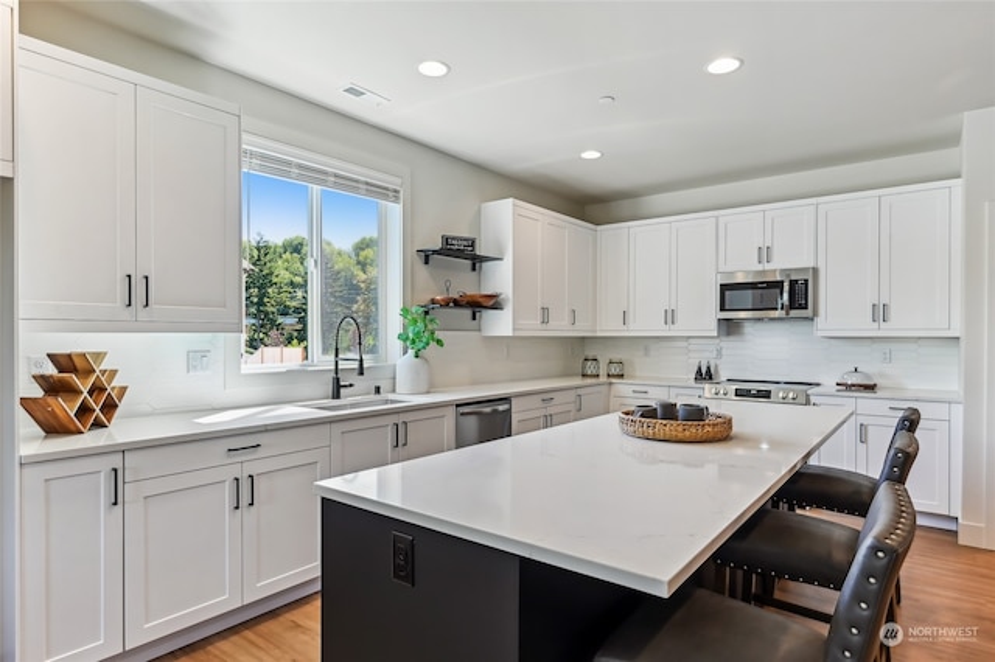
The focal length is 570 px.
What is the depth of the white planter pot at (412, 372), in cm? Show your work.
Edges: (411, 350), (411, 394)
Actual span ≈ 29.2 cm
Span in pixels = 394 - 350 = 44 px
Distance = focal length · actual span / span in pixels = 570 · 29.2 / 44 = 378.3 cm
